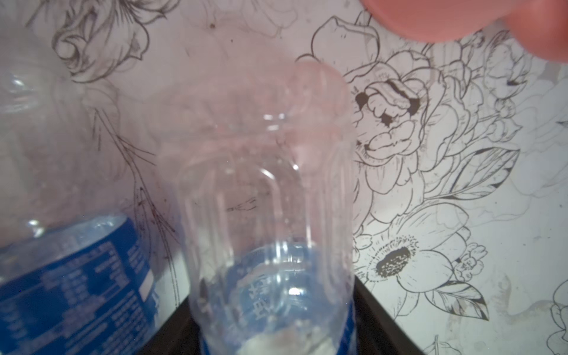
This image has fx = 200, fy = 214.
How far is the surface at (x=137, y=51) from the surface at (x=447, y=324) (centimeters)? Answer: Approximately 23.7 cm.
is the surface at (x=447, y=324) further away than 6.2 cm from cam
True or false? Answer: True.
Report the point-to-point distance between the surface at (x=178, y=339) and the surface at (x=170, y=65). Answer in centimeters. Answer: Approximately 10.6 cm.
